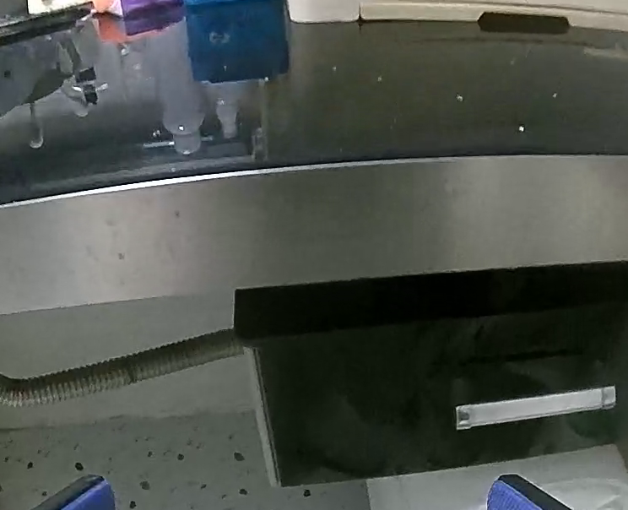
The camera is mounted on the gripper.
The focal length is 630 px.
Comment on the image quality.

The image is somewhat soft and grainy, with dim, muted lighting.

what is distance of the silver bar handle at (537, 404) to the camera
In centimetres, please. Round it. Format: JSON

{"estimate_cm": 47}

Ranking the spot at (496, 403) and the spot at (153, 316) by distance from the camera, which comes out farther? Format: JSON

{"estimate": "spot at (153, 316)"}

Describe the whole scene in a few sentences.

A glossy dark countertop with a metallic front edge runs across the view, with a few partly visible items along its back, including something blue and something purple. Below it are a black drawer with a silver handle and a ribbed flexible hose, above a grey speckled surface. Two blue tips, likely the gripper's fingers, show at the bottom edge.

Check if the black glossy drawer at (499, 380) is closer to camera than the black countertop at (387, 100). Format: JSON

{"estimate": false}

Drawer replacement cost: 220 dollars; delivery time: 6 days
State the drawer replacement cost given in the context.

220 dollars

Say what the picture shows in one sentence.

The picture shows a shiny dark counter with a metallic edge above a black drawer and a ribbed hose.

